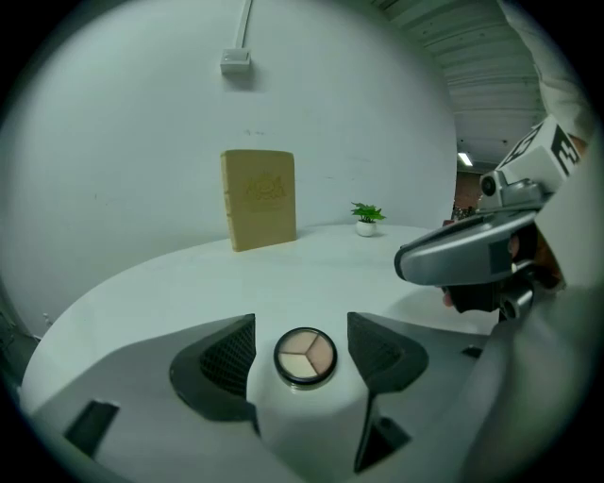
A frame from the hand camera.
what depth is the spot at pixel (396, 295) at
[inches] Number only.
6.6

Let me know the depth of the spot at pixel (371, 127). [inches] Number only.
19.1

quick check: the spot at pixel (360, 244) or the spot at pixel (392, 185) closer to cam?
spot at pixel (360, 244)

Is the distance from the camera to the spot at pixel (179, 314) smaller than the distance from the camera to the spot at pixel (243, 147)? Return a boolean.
true

